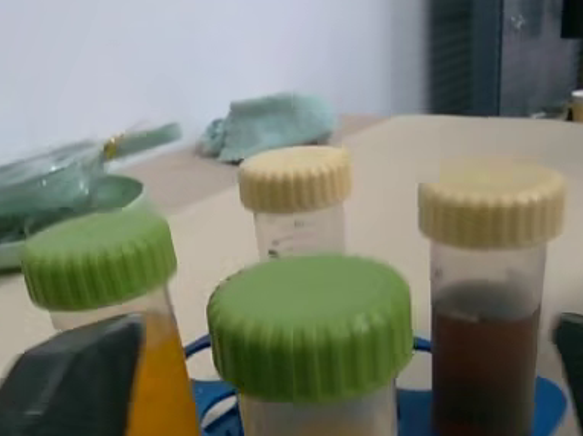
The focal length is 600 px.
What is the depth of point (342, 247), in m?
0.193
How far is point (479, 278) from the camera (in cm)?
14.4
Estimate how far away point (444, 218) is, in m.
0.142
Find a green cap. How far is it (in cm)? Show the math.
Location: (309, 330)
Edge pixels: (211, 335), (411, 324)
Size in the image = sqrt((411 - 211)**2 + (335 - 324)**2) = 200 px
True size ~ 3.3 cm
Depth = focal length * true size / size in the image = 600 * 3.3 / 200 = 9.9 cm
